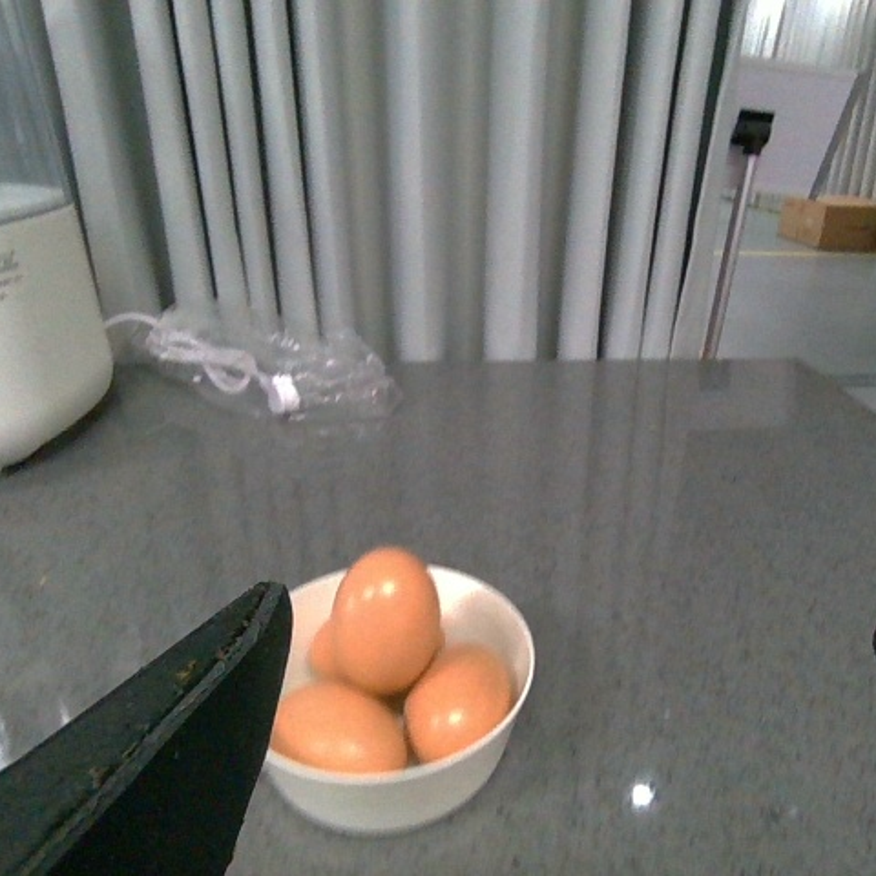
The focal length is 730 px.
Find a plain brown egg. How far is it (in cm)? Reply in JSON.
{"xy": [387, 612], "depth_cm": 27.3}
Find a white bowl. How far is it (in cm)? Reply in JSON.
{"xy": [411, 798], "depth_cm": 25.1}
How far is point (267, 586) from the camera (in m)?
0.10
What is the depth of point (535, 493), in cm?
50.7
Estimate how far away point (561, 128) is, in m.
0.68
